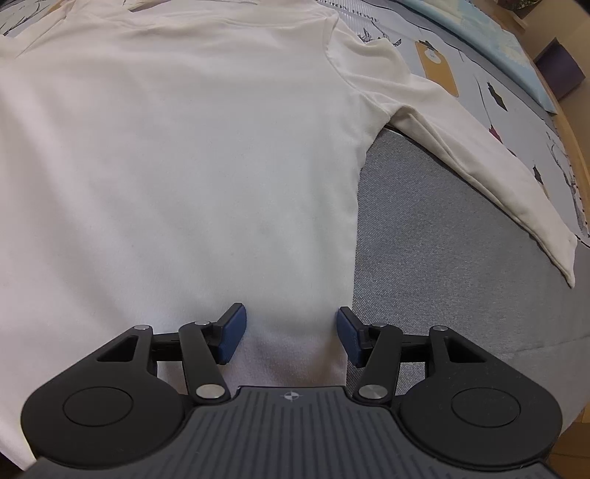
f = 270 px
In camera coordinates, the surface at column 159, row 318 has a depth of 5.5 inches.
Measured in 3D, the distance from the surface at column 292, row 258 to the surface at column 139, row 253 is 3.7 inches.
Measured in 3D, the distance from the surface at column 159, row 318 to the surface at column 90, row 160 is 5.0 inches.
